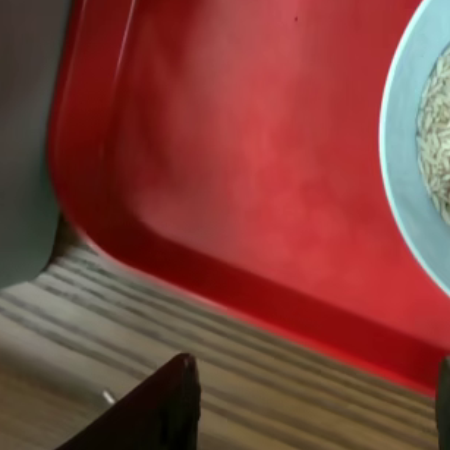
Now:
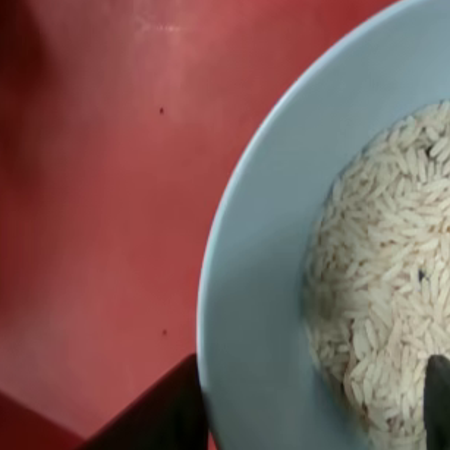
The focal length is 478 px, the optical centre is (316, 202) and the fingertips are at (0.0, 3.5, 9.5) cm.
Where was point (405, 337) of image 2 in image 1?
out of view
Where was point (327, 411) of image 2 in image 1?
[437, 220]
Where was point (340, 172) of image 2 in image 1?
[442, 52]
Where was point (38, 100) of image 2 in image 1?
[195, 17]
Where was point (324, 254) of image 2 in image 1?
[431, 112]
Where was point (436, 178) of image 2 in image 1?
out of view
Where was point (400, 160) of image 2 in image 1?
out of view
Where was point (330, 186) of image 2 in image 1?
[435, 63]
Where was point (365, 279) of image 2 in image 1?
out of view
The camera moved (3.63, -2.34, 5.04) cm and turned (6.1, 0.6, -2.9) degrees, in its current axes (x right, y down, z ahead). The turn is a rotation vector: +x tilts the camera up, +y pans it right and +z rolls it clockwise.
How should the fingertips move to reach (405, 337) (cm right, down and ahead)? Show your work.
In image 1: out of view, so can't triangulate
Estimated depth ≈ 10.6 cm
Right of the camera = (x - centre x) * depth / focal length = (405 - 316) * 10.6 / 478 = 2.0 cm
Down from the camera = (y - centre y) * depth / focal length = (337 - 202) * 10.6 / 478 = 3.0 cm
From the fingertips = (right, down, depth) - fingertips = (2.0, 3.0, 10.6) - (0.0, 3.5, 9.5) = (2.0, -0.5, 1.1) cm
Would closing now pinch that exact spot? maybe
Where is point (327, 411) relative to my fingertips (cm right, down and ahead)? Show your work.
In image 1: (437, 220)
Lens distortion: small
Without the rotation = (437, 220) rotated by (-6.1, -0.6, 2.9) degrees = (431, 277)
Shift in y = 277 - 411 = -134 px
Pixels from centre = 277 - 202 = 75 px
Depth = (focal length * move down - pixels from centre * move ahead) / shift = (478 * (-2.34) - 75 * 5.04) / (-134) = (-1118.52 - 378) / (-134) = -1496.52 / (-134) = 11.2 cm
Right of the camera = (x - centre x) * depth / focal length = (327 - 316) * 11.2 / 478 = 0.3 cm
Down from the camera = (y - centre y) * depth / focal length = (411 - 202) * 11.2 / 478 = 4.9 cm
From the fingertips = (right, down, depth) - fingertips = (0.3, 4.9, 11.2) - (0.0, 3.5, 9.5) = (0.3, 1.4, 1.7) cm
Would closing now pinch that exact spot? no
